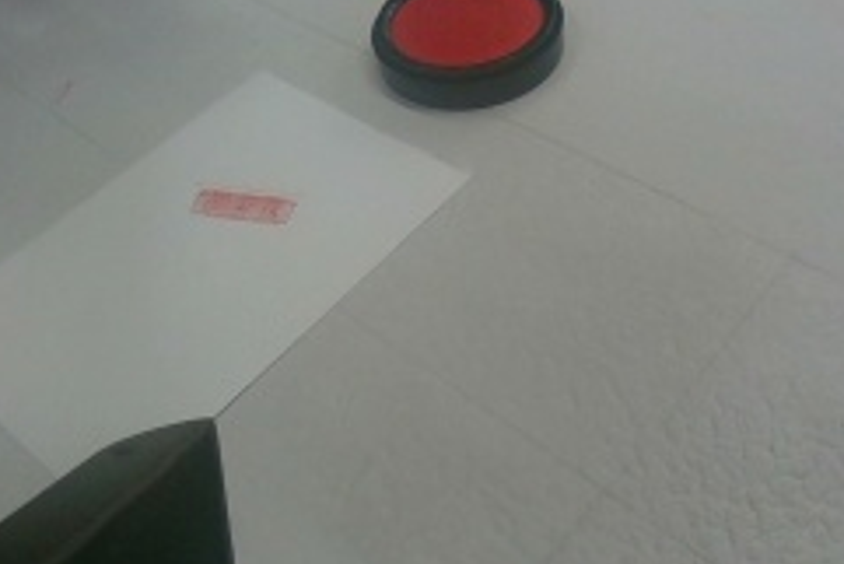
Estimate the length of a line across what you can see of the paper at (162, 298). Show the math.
Physical size ≈ 14.5 cm
Opposite edges: (1, 420), (382, 134)
Apparent size = √((382 - 1)² + (420 - 134)²) = 476 px
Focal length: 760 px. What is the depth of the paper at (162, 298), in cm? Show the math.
Depth = focal length × physical size / apparent size = 760 × 14.5 / 476 = 23.2 cm
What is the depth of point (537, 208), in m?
0.237
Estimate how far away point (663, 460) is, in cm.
19.0
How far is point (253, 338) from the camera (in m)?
0.220
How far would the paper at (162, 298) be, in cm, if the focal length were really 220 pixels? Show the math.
Depth = focal length × physical size / apparent size = 220 × 14.5 / 476 = 6.7 cm
